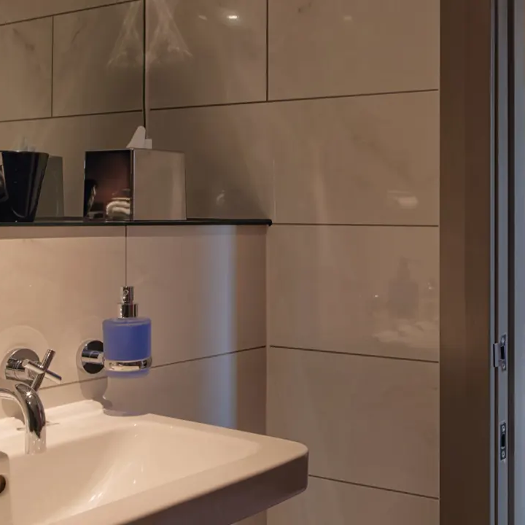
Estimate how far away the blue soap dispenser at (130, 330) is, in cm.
145.6
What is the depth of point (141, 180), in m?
1.808
